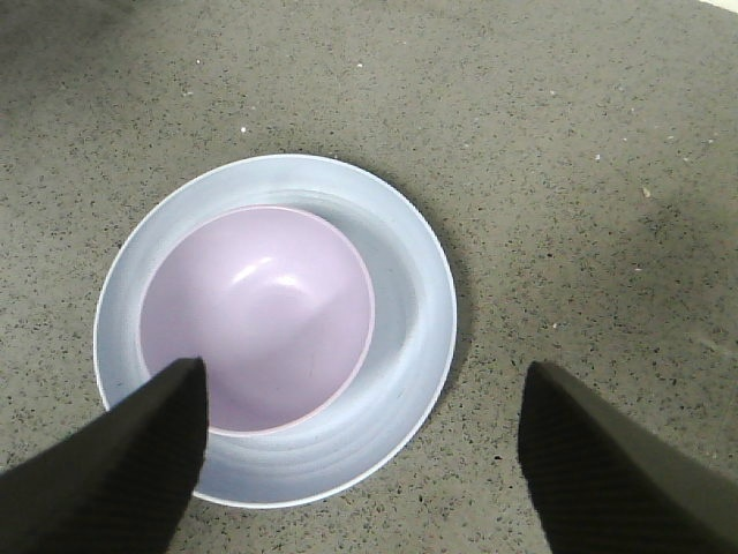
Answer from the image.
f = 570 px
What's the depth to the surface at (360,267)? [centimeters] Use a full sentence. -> The z-distance from the camera to the surface at (360,267) is 32.5 cm.
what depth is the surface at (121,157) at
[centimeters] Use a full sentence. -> From where the picture was taken, the surface at (121,157) is about 44.2 cm away.
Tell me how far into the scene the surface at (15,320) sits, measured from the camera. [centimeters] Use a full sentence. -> From the viewpoint of this photo, the surface at (15,320) is 39.1 cm away.
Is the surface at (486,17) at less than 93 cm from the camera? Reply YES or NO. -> YES.
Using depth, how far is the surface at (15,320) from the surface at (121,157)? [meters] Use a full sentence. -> Between the surface at (15,320) and the surface at (121,157), the distance is 0.140 m.
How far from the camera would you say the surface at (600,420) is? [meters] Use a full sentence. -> In camera coordinates, the surface at (600,420) has a depth of 0.092 m.
